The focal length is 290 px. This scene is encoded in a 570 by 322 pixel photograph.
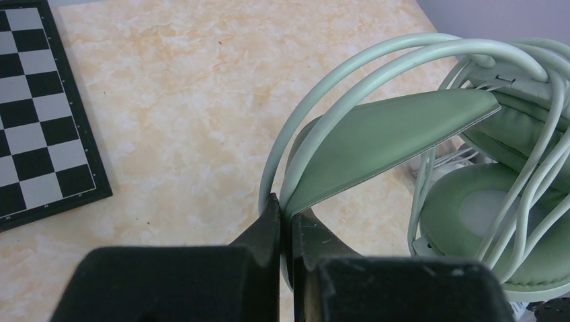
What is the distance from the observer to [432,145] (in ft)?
0.392

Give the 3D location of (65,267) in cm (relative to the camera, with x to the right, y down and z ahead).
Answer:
(-27.0, 12.9, 34.6)

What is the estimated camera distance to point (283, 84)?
537 mm

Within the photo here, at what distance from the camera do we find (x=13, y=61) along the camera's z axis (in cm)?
38.1

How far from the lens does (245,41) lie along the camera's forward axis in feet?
1.771

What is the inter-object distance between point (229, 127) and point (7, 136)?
10.91 inches

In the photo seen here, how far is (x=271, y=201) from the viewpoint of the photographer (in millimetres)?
120

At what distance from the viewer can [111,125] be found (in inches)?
16.34

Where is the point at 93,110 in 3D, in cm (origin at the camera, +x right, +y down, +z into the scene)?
(-28.3, -7.3, 41.4)

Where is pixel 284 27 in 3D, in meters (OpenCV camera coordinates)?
(-0.010, -0.269, 0.583)

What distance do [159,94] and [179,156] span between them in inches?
4.25

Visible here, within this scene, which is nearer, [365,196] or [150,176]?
[150,176]

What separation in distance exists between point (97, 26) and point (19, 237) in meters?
0.326

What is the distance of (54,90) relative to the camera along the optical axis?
1.267 feet

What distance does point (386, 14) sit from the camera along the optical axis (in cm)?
70.4

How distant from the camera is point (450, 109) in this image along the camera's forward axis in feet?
0.400

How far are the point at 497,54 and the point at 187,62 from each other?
0.463 meters

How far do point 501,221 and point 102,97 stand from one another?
0.491 meters

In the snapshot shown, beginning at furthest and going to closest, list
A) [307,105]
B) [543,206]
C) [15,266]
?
[15,266], [543,206], [307,105]

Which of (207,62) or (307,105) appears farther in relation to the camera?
(207,62)

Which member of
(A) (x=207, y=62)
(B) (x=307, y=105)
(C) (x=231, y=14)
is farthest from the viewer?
(C) (x=231, y=14)

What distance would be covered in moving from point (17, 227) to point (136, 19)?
13.87 inches

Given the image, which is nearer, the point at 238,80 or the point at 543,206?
the point at 543,206
